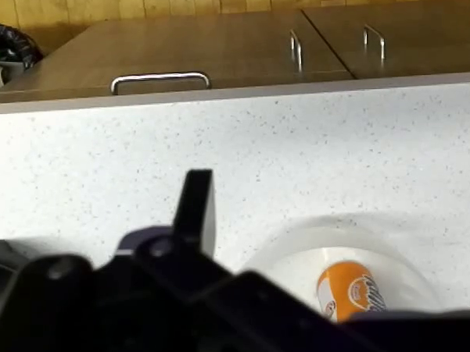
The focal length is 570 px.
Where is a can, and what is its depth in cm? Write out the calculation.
Location: (347, 286)
Endpoints: (317, 298), (376, 282)
Size in pixels = sqrt((376 - 317)^2 + (298 - 282)^2) = 61 px
Actual size ≈ 5.6 cm
Depth = focal length * actual size / size in pixels = 570 * 5.6 / 61 = 52.3 cm
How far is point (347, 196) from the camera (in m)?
0.530
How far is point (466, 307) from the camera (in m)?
0.574
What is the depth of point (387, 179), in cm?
52.6
